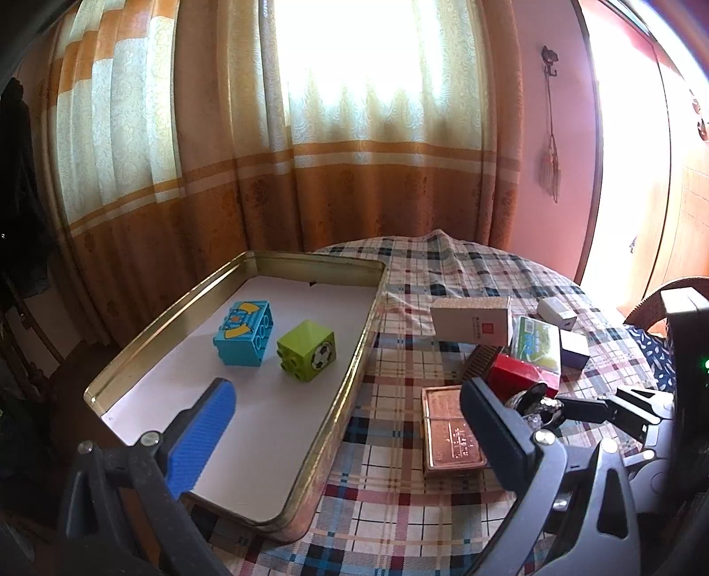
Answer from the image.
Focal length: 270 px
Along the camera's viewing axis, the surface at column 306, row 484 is 10.9 cm out.
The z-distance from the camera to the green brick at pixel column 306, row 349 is 20.8 cm.
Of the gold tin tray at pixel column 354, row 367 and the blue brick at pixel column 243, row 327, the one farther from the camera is the blue brick.
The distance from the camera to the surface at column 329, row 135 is 63.0 cm.
